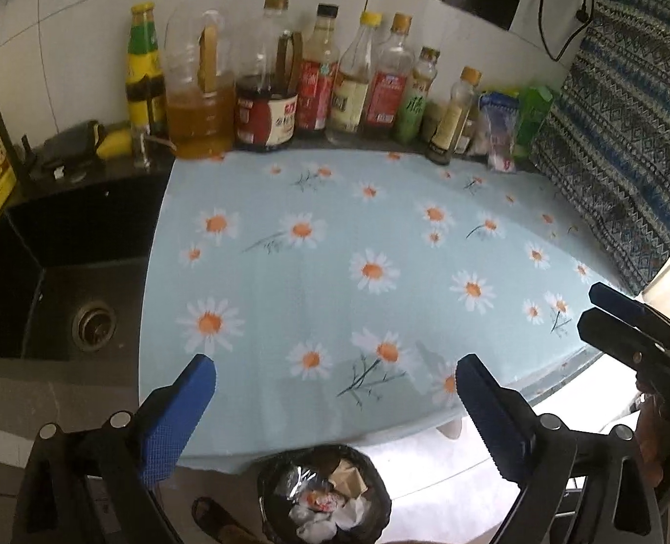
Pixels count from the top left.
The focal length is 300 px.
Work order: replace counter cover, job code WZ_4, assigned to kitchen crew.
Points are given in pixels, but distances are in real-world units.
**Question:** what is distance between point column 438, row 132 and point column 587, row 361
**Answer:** 63.5 cm

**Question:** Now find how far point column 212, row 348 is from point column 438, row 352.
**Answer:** 22.2 cm

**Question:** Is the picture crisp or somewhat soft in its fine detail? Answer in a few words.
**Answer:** Somewhat soft

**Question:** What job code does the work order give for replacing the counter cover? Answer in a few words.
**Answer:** WZ_4

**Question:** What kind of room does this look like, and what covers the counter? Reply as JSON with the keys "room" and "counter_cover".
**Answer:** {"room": "kitchen", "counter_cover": "light blue cloth with a daisy print"}

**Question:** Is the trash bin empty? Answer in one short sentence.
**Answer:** No, it has rubbish in it.

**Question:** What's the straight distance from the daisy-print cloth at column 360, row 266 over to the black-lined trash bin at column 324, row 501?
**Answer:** 47.9 cm

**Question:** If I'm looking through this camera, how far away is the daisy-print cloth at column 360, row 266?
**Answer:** 34.2 cm

